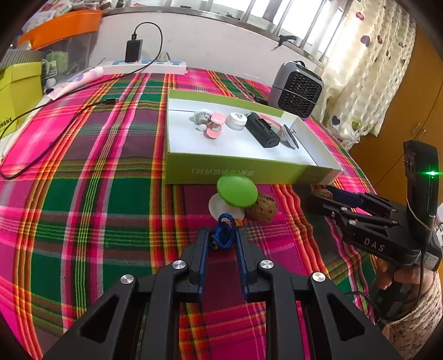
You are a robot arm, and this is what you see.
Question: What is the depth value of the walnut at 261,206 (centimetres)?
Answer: about 13.5 cm

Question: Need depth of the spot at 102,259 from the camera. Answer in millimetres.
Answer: about 91 mm

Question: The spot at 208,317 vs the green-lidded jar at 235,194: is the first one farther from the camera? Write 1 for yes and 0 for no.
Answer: 0

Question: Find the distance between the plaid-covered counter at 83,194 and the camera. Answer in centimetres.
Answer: about 11.3 cm

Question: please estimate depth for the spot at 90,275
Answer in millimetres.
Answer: about 81 mm

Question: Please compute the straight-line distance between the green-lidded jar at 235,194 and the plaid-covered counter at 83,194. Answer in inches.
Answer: about 5.2 in

